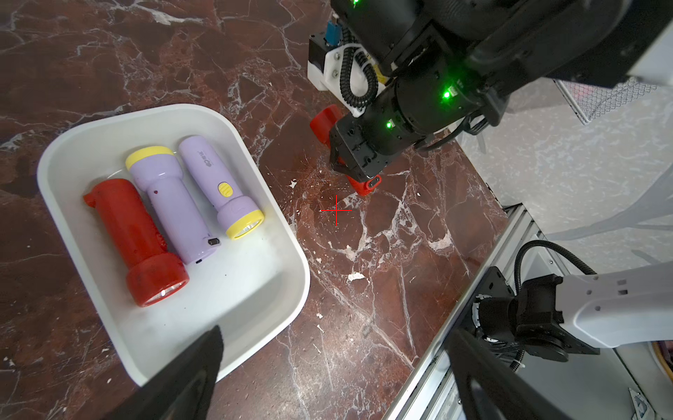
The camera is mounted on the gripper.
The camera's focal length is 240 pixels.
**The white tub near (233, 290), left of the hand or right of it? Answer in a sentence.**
With the gripper as reference, the white tub near (233, 290) sits to the left.

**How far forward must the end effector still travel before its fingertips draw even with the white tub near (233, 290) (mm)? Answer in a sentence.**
Along where the gripper points, the separation between its tips and the white tub near (233, 290) is 145 millimeters.

